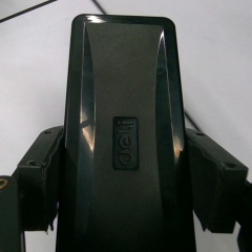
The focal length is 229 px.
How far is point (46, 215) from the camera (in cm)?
6.6
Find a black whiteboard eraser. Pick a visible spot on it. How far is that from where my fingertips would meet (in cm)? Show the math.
Where the fingertips would meet: at (115, 139), depth ≈ 11.2 cm
Black whiteboard eraser: at (122, 130), depth ≈ 7.8 cm
Ahead = object depth − fingertip depth = 7.8 − 11.2 = -3.4 cm
Right of the fingertips ≈ 0.0 cm
Down from the fingertips ≈ -0.5 cm
Total distance = √(ahead² + right² + down²) = √((-3.4)² + 0.0² + (-0.5)²) = 3.4 cm
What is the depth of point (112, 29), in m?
0.090
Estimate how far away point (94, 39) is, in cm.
8.9
